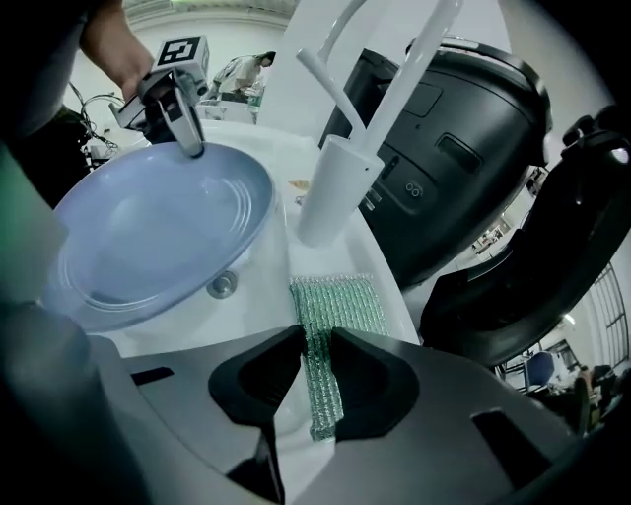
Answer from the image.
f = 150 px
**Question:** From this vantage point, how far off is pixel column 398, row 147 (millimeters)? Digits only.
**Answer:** 378

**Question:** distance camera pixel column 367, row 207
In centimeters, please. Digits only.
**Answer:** 52.7

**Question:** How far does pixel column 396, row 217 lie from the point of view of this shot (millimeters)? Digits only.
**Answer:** 430

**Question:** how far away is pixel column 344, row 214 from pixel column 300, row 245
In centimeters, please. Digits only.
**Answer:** 6.5

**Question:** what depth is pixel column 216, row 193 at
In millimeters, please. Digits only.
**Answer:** 163

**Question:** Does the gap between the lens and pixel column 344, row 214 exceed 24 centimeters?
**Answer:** no

